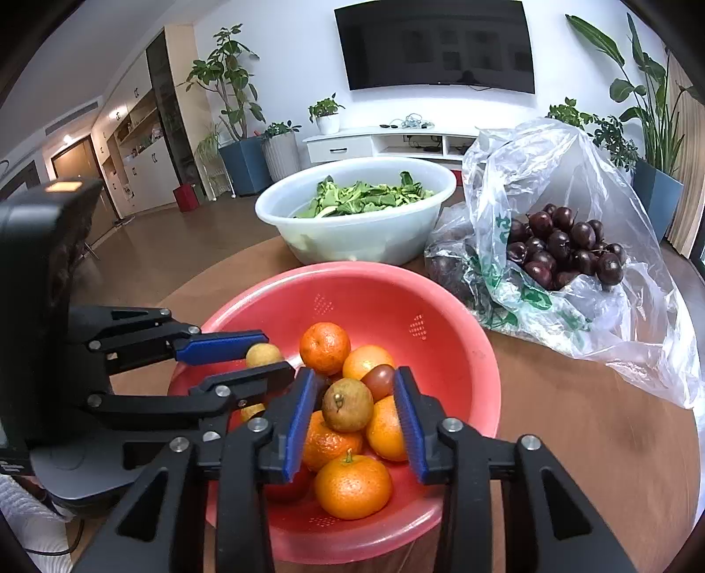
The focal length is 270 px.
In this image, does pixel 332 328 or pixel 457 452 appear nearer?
pixel 457 452

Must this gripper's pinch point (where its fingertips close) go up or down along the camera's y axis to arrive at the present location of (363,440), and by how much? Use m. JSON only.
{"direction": "down", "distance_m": 0.041}

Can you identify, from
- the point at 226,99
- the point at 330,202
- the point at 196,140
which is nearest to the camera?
the point at 330,202

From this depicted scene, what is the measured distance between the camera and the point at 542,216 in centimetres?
22.3

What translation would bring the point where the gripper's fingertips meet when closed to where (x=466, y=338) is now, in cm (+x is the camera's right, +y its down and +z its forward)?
(6.3, -1.9, 1.3)

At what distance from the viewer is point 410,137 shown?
171.9 centimetres

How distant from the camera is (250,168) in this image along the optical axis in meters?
2.047

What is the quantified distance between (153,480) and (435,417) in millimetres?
91

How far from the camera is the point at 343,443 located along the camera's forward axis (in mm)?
131

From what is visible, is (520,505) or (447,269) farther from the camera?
(447,269)

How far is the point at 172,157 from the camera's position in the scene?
229.0 cm

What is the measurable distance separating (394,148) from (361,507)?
7.053ft

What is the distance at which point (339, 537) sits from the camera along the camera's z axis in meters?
0.079

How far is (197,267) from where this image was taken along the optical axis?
1.490m

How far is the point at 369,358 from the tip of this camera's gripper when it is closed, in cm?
4.3

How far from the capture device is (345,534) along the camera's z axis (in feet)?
0.263

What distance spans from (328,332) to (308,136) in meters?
2.280

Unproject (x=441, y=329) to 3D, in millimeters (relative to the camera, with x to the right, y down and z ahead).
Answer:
(55, 15, 163)

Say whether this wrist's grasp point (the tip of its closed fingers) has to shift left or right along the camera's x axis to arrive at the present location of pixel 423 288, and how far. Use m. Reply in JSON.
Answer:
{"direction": "right", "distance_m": 0.046}

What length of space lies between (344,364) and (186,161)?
332.6 centimetres

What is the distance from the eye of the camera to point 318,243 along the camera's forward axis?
250 millimetres

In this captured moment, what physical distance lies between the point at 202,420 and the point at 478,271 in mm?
228

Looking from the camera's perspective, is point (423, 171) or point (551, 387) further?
point (423, 171)

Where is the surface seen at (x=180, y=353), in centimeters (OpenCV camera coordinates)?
(-9.6, 2.6, 12.7)

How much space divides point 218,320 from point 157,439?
0.121m

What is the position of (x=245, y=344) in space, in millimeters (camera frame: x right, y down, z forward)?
(-67, 24, 158)

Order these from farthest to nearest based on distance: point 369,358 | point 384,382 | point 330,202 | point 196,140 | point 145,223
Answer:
point 145,223 → point 196,140 → point 330,202 → point 369,358 → point 384,382
